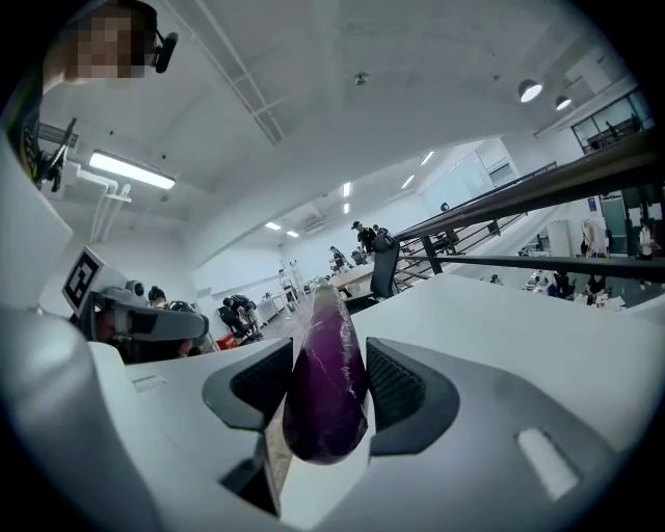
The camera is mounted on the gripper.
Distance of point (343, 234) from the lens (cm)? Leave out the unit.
496

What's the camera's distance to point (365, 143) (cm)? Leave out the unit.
212

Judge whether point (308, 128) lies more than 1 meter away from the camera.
Yes

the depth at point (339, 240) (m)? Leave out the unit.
4.99

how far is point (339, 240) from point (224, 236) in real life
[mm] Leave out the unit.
3334

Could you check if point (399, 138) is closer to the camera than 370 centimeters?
Yes

